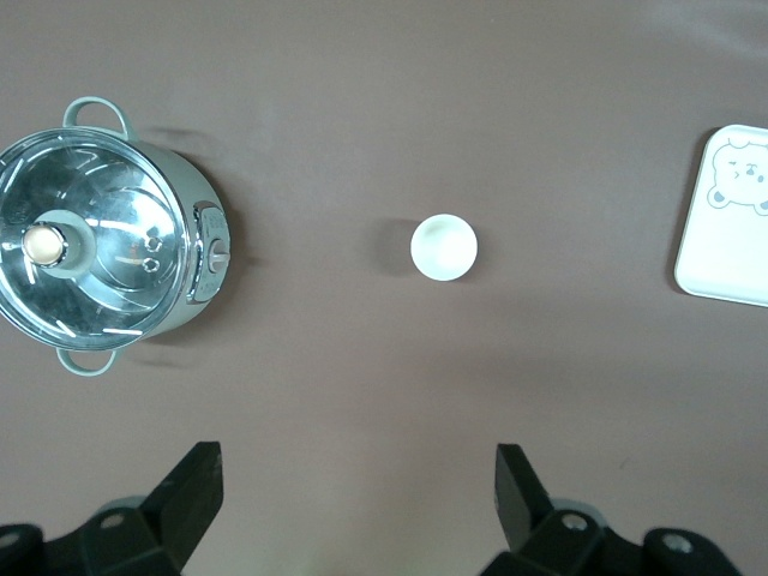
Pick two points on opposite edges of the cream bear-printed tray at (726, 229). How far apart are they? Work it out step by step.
Real size: about 22.0 cm
Edges: (720, 129), (720, 299)
Size in pixels = 299 - 129 = 170 px
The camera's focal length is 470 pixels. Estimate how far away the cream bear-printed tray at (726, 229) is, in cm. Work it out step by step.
Depth = focal length * real size / size in pixels = 470 * 22.0 / 170 = 60.8 cm
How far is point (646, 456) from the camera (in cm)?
65.5
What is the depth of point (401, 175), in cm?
61.3
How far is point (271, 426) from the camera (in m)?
0.663
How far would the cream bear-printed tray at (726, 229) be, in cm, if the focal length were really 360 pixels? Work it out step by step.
Depth = focal length * real size / size in pixels = 360 * 22.0 / 170 = 46.6 cm
